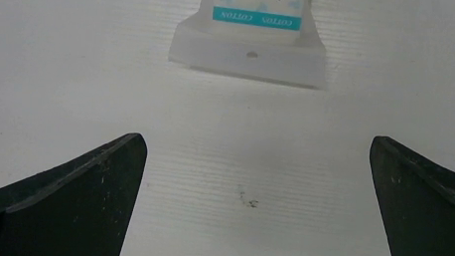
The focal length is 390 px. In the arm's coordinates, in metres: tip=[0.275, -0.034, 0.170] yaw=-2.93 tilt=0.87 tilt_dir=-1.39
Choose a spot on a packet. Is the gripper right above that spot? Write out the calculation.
Packet: pixel (252, 27)
Going straight down, the gripper lands at: (259, 116)
Offset right in the image ≈ -0.005 m
Offset up in the image ≈ 0.063 m
Image right, in the arm's axes = (cos(yaw), sin(yaw)) = (cos(-2.93), sin(-2.93)) = (-0.978, -0.210)
Image up, in the arm's axes = (-sin(yaw), cos(yaw)) = (0.210, -0.978)
Move = offset right × image right + offset up × image up = -0.005 × (-0.978, -0.210) + 0.063 × (0.210, -0.978) = (0.018, -0.061) m
New position = tip + move = (0.275, -0.034) + (0.018, -0.061) = (0.293, -0.095) m
Distance to move = √(0.018² + (-0.061)²) = 0.064 m
Lined up (within 0.02 m)? 0.064 ≥ 0.02, so no
